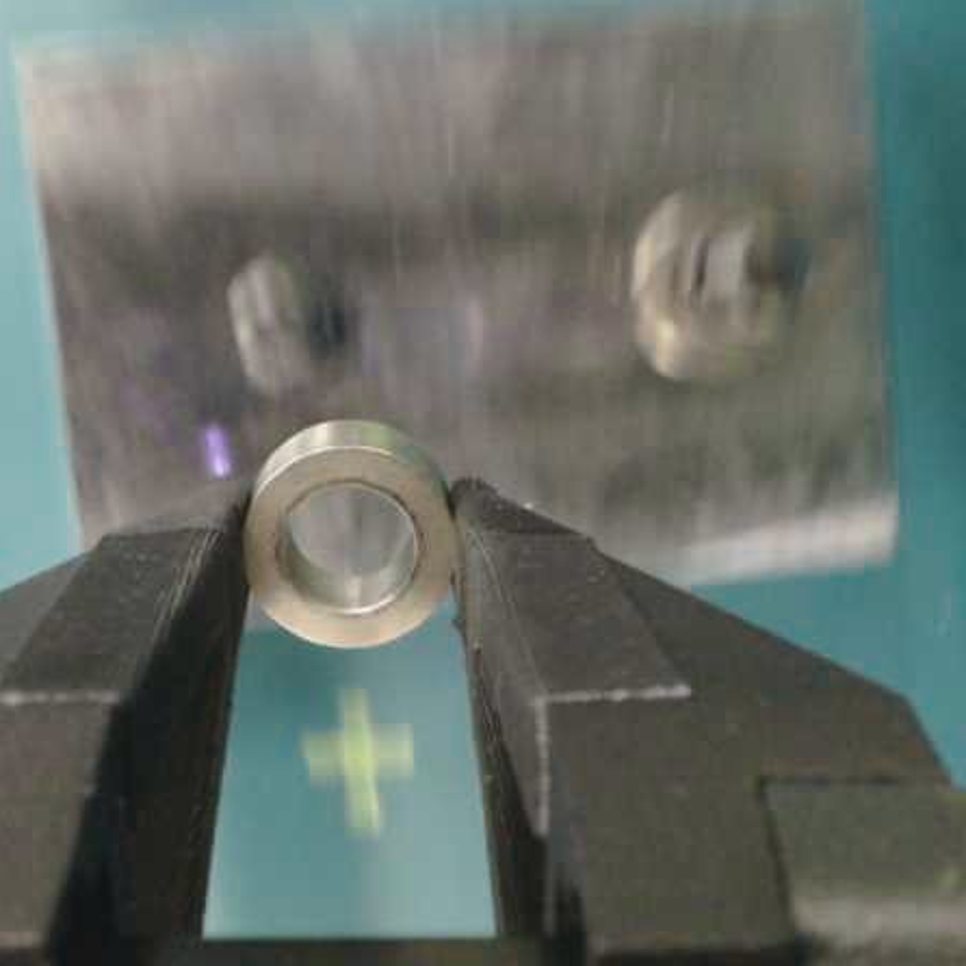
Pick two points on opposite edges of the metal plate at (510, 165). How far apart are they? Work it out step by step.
Real size: about 14.8 cm
Opposite edges: (60, 342), (880, 270)
Apparent size = sqrt((880 - 60)^2 + (342 - 270)^2) = 823 px
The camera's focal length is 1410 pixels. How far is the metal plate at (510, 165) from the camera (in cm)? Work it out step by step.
Depth = focal length * real size / apparent size = 1410 * 14.8 / 823 = 25.4 cm
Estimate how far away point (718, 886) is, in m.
0.074
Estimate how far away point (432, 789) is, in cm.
28.8
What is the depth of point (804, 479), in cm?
25.6
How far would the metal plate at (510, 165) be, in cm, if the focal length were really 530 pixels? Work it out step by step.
Depth = focal length * real size / apparent size = 530 * 14.8 / 823 = 9.5 cm
